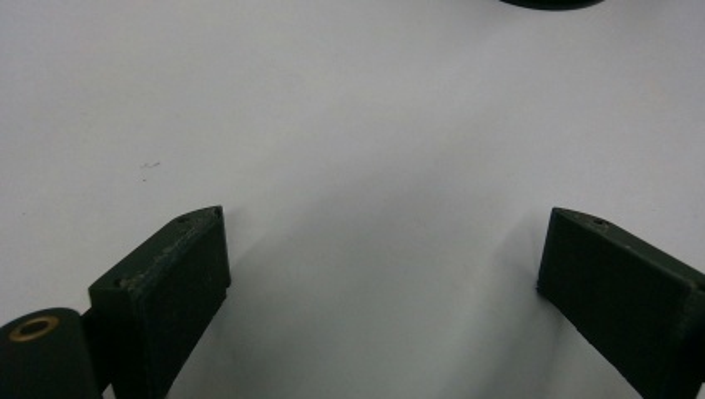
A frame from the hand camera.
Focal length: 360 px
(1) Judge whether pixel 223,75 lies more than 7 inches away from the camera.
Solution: No
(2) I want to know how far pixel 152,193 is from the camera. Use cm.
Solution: 11.5 centimetres, roughly.
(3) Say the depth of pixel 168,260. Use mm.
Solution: Somewhere near 65 millimetres.
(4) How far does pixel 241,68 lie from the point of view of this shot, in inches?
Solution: Depth: 5.5 inches.
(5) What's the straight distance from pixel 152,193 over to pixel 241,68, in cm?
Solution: They're about 5.9 centimetres apart.
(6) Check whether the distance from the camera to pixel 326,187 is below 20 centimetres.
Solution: Yes
